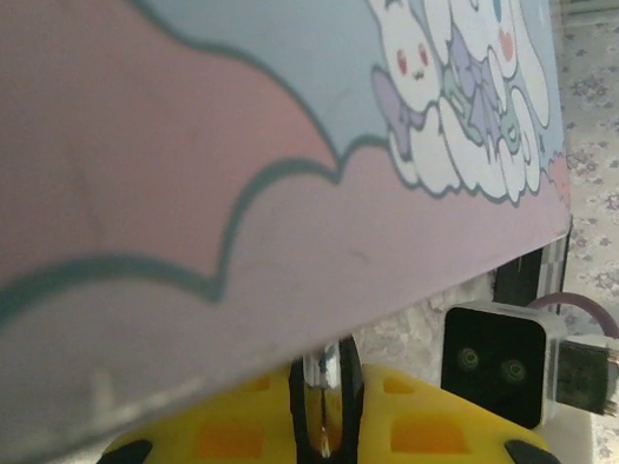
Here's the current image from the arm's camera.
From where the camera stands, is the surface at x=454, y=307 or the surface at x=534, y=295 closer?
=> surface at x=454, y=307
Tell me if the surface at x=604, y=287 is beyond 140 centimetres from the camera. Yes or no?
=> No
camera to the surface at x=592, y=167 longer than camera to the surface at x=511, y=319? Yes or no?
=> Yes
